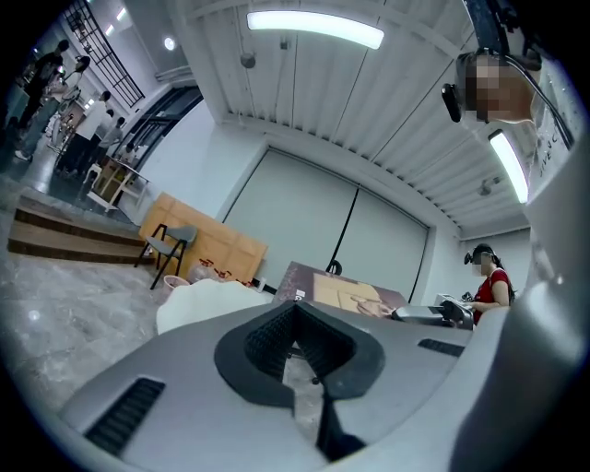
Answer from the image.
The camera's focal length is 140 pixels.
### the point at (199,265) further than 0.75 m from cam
yes

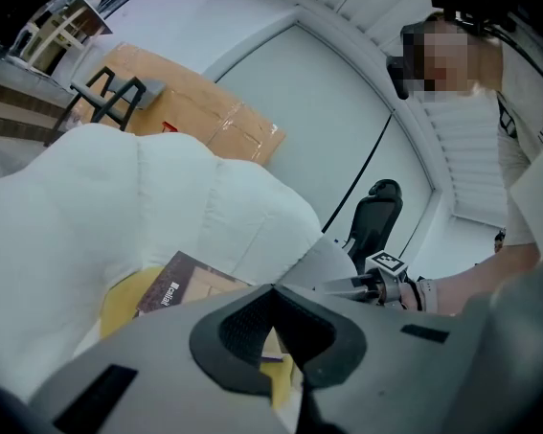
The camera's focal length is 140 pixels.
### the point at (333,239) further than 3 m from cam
no

